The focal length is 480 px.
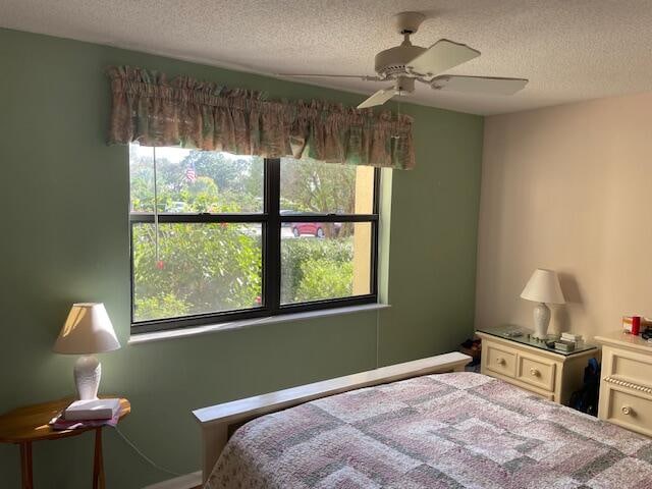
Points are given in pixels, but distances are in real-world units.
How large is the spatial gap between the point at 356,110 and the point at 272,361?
64.9 inches

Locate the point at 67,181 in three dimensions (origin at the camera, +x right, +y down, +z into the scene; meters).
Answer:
(-1.19, -0.29, 2.24)

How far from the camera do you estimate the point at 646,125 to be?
2.94 metres

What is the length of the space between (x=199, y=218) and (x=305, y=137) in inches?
31.2

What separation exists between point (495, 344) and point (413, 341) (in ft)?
1.91

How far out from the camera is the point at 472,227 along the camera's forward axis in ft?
12.8

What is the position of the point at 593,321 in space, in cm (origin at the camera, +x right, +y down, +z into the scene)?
(178, 51, 323)

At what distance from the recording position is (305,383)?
3086 mm

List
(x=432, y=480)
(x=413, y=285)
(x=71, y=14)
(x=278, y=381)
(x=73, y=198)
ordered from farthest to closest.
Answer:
(x=413, y=285)
(x=278, y=381)
(x=73, y=198)
(x=71, y=14)
(x=432, y=480)

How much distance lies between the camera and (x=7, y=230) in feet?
6.91

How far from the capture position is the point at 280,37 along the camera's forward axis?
2.09 m

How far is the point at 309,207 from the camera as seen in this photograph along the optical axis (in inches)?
123

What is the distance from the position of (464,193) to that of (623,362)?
5.39ft

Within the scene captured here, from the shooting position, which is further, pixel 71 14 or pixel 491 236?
pixel 491 236

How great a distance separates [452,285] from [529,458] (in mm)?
2264

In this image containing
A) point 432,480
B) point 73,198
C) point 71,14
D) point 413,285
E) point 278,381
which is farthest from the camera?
point 413,285

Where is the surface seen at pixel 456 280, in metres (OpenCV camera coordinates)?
(1.04, 0.29, 3.85)

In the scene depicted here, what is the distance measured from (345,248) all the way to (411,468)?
196 cm

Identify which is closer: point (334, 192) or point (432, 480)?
point (432, 480)

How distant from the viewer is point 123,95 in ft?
7.52

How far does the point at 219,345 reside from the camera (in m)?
2.73

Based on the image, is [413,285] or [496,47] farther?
[413,285]

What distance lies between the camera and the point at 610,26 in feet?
6.13
